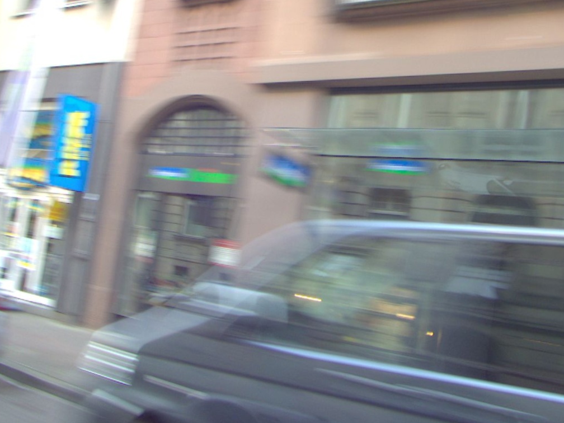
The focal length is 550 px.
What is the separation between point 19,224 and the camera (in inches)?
442

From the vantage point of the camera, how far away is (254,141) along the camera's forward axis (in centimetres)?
830

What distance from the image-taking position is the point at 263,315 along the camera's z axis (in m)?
2.66

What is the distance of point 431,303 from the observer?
244 cm

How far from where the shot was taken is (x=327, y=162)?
8363 millimetres

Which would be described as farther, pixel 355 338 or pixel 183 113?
pixel 183 113

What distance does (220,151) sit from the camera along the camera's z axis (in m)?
9.88

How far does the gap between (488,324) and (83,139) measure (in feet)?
29.7

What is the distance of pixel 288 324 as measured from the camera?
307 cm

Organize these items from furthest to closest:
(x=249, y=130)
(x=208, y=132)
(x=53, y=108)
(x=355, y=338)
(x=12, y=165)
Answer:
(x=53, y=108), (x=208, y=132), (x=249, y=130), (x=12, y=165), (x=355, y=338)

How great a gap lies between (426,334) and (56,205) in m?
9.34

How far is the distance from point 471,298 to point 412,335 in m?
0.30

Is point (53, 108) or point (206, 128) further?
point (53, 108)

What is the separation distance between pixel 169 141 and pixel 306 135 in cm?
296

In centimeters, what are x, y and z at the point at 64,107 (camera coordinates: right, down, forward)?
(-389, -179, 974)

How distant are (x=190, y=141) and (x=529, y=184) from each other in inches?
211

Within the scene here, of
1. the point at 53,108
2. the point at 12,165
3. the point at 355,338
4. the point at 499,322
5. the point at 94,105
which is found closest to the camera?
the point at 499,322

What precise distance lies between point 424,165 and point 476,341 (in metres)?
6.58

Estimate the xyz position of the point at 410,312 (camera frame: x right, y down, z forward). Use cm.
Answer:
(54, 42, 238)

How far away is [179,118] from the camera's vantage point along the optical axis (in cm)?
990

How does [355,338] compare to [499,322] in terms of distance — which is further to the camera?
[355,338]

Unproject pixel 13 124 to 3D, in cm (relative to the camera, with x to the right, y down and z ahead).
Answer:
(-394, -123, 793)

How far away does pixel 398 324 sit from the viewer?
2514 mm
